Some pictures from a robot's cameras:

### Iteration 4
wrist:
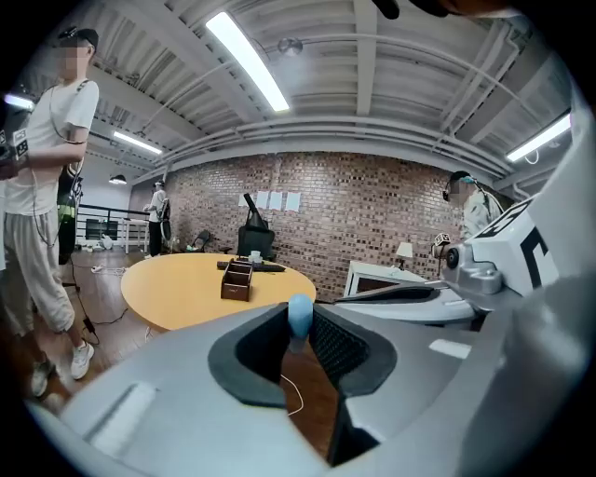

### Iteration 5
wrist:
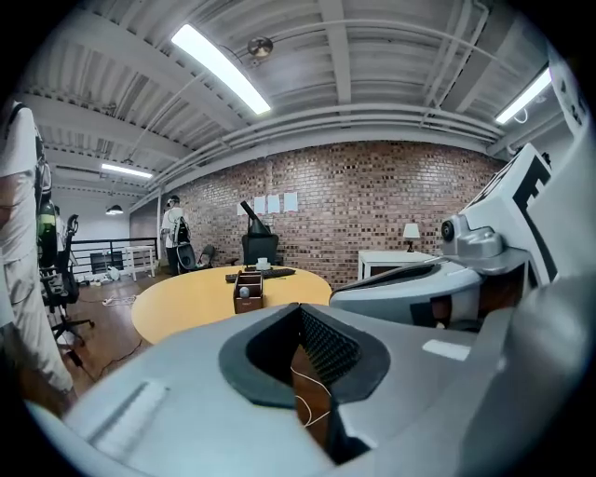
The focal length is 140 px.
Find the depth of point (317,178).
It's roughly 2.03 m from the lens.
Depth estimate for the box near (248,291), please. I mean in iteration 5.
Roughly 0.45 m.
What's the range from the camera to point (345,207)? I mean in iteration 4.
About 1.96 m from the camera.
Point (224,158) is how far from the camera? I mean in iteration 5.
The depth is 2.56 m.
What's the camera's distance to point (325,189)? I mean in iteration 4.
That's 2.05 m.
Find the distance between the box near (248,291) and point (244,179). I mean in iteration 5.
That's roughly 2.48 m.
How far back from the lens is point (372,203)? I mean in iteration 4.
It's about 1.86 m away.
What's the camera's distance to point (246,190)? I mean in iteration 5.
The camera is 2.41 m from point (246,190).
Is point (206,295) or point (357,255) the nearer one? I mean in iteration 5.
I'd say point (206,295).
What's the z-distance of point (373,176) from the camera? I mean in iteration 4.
It's roughly 1.86 m from the lens.
